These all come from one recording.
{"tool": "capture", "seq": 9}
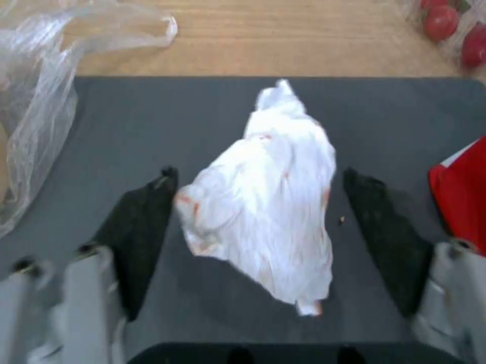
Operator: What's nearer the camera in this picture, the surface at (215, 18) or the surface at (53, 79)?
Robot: surface at (53, 79)
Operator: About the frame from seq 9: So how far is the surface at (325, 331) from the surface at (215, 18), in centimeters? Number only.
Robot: 19
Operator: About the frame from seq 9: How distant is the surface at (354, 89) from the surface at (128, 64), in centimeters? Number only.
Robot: 16
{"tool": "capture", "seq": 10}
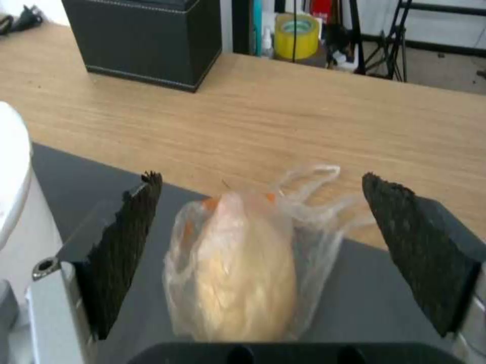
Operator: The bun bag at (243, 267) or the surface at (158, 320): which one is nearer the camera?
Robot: bun bag at (243, 267)
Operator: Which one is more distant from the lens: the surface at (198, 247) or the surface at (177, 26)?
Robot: surface at (177, 26)
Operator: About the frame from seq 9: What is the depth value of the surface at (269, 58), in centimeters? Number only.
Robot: 19
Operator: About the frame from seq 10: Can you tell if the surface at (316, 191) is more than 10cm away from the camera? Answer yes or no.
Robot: Yes
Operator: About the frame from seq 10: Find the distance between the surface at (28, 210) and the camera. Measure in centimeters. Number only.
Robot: 16
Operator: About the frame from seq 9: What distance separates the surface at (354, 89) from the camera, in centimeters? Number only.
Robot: 18
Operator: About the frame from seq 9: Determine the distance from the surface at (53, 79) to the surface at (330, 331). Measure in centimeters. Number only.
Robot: 20
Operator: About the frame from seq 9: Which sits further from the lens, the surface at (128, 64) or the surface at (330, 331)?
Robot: surface at (128, 64)
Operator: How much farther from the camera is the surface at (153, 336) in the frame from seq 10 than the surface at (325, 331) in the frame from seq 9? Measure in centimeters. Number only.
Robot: 6
